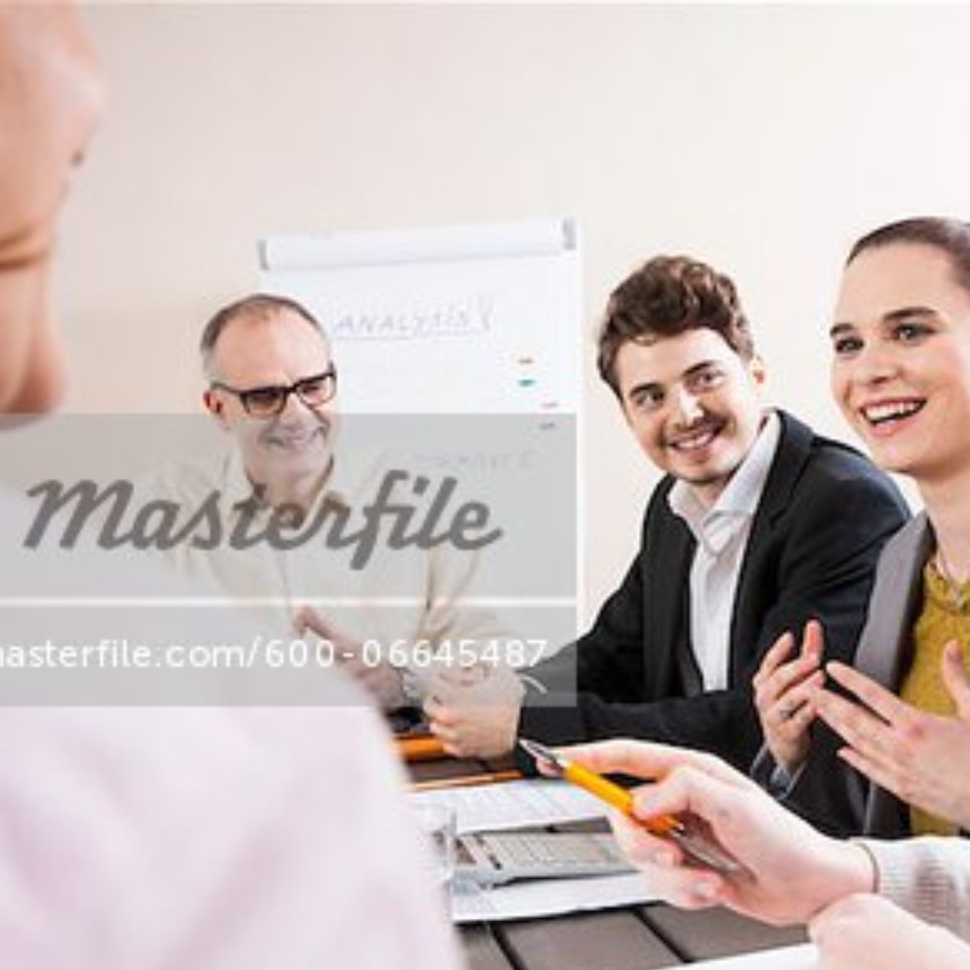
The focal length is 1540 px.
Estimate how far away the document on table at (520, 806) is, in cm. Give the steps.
Edges: (416, 812), (594, 798)
True size: about 12.1 cm
Apparent size = sqrt((594 - 416)^2 + (812 - 798)^2) = 179 px
Distance from the camera = focal length * true size / apparent size = 1540 * 12.1 / 179 = 104.1 cm
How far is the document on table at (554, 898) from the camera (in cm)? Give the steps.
Edges: (450, 909), (649, 886)
True size: about 10.3 cm
Apparent size = sqrt((649 - 450)^2 + (909 - 886)^2) = 200 px
Distance from the camera = focal length * true size / apparent size = 1540 * 10.3 / 200 = 79.3 cm
